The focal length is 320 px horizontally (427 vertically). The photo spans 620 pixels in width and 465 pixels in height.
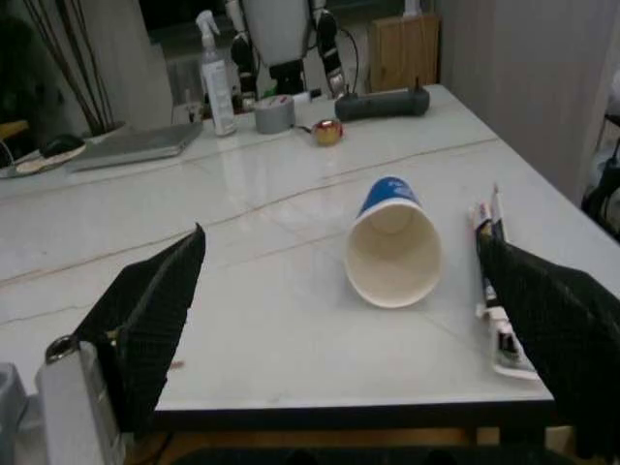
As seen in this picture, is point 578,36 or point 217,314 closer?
point 217,314

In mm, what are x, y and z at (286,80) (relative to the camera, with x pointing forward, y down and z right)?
(1038, -378, -69)

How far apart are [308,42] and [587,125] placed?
2.584ft

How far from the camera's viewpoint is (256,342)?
1.055ft

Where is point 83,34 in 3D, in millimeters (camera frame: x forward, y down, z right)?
(2288, -1096, -1638)

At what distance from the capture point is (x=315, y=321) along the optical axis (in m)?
0.330

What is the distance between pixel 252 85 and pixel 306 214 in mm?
757

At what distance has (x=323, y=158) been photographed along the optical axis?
64.1 cm

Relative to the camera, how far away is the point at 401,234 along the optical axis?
1.067 feet

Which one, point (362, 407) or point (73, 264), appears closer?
point (362, 407)

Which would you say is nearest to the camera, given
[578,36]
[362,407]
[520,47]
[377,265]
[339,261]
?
[362,407]

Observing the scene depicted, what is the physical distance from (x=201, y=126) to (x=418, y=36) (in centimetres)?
175.2

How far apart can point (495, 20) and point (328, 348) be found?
1.048 m

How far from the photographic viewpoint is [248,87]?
1115mm

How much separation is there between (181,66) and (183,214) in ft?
5.827

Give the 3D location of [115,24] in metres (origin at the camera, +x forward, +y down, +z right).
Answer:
(2.483, -1.247, -1.522)

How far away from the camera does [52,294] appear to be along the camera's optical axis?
0.437m

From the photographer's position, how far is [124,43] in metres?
2.532

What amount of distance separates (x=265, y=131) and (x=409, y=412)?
2.159 feet

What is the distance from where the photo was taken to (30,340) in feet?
1.230

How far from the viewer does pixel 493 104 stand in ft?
3.366

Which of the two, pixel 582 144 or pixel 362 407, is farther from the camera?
pixel 582 144

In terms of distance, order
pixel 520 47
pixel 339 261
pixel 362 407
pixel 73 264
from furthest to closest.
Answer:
pixel 520 47 > pixel 73 264 > pixel 339 261 > pixel 362 407
